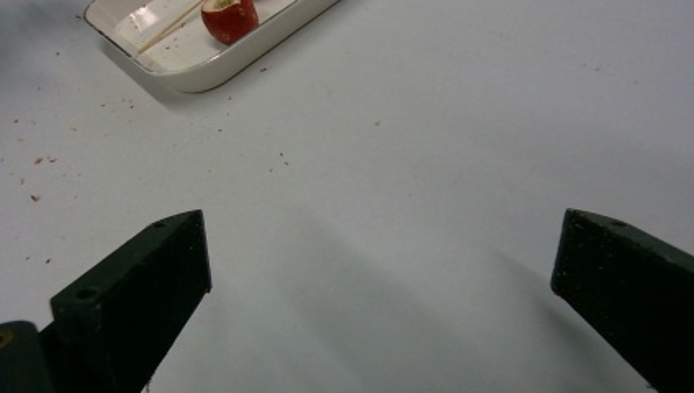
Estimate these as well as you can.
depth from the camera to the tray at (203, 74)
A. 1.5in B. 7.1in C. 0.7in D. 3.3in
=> B.
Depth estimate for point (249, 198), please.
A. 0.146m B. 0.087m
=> A.
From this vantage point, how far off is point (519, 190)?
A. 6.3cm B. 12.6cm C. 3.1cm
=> B.
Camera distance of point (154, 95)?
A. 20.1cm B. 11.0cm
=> A.
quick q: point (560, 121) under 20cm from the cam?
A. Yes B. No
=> A.
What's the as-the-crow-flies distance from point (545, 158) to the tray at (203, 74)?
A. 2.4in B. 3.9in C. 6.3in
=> C.
